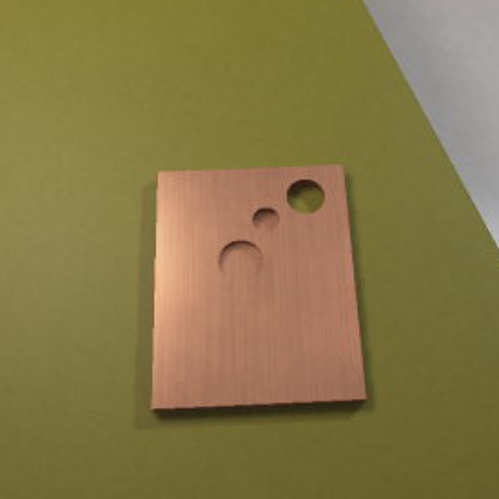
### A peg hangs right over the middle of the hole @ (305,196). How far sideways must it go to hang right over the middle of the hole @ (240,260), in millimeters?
64 mm

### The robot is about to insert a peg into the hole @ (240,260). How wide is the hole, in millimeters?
30 mm

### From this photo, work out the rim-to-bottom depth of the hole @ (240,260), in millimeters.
5 mm

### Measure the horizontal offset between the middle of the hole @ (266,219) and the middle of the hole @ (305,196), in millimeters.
32 mm

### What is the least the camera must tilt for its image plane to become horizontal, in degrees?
24°

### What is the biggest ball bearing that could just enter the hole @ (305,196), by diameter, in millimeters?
26 mm

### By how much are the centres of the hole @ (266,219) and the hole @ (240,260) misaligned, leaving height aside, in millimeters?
34 mm

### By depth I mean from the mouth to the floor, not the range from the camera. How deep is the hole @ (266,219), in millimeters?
7 mm

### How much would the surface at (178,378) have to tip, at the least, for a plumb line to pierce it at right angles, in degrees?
0°

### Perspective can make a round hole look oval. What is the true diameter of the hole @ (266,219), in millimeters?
18 mm

